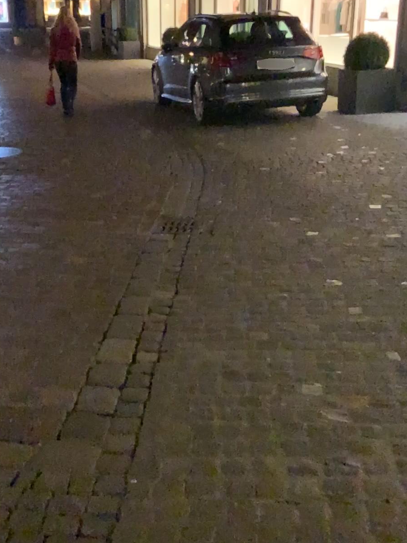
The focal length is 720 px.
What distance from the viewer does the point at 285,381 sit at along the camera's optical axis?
2.80 meters

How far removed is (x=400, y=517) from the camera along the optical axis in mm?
1994

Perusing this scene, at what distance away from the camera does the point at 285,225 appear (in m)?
4.94

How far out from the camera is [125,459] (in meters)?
2.33

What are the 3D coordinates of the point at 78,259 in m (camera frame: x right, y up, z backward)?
(-0.74, 0.07, -4.23)

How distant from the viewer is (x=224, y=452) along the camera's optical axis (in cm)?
234

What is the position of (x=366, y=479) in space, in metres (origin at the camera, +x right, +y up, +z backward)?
(0.49, -0.62, -2.17)

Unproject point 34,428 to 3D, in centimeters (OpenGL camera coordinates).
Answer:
(-58, -54, -248)

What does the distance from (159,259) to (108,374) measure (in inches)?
58.8

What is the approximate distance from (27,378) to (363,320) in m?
1.54

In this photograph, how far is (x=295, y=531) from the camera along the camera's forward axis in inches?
77.2

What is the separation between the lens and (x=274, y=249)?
4.45 metres

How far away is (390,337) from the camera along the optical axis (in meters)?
3.17

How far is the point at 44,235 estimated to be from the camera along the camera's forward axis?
4658 mm
